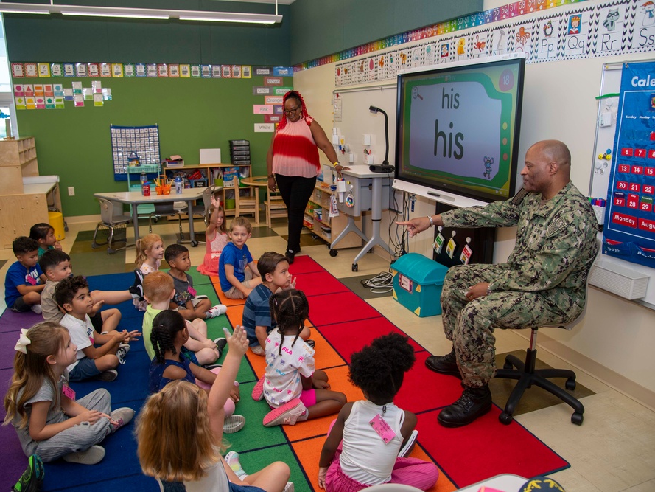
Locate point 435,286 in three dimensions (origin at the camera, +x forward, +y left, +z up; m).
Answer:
(4.34, -0.88, -0.33)

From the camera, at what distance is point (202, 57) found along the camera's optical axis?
8.26 m

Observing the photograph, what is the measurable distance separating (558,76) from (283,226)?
4.96 m

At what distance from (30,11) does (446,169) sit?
520 cm

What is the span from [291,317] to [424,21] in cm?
329

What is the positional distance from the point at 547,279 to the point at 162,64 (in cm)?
716

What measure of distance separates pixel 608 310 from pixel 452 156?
170 cm

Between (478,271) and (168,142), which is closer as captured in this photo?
(478,271)

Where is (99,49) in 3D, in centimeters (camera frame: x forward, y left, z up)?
(784, 336, 291)

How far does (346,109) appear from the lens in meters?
6.71

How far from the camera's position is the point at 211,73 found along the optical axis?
8382mm

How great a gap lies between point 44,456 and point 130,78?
677 cm

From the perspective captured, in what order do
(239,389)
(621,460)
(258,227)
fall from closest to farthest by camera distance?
(621,460)
(239,389)
(258,227)

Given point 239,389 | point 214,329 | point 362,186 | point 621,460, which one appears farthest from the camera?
point 362,186

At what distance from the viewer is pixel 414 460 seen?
7.77 ft

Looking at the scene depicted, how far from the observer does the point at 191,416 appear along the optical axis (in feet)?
5.49

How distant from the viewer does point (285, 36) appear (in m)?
8.58

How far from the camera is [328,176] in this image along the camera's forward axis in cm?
645

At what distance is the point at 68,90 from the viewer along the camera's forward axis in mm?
7853

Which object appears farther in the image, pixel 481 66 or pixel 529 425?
pixel 481 66

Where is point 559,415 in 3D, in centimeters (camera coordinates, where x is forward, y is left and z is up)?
(298, -131, -96)

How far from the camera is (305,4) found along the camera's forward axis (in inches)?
298

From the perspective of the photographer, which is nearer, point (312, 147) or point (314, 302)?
point (314, 302)
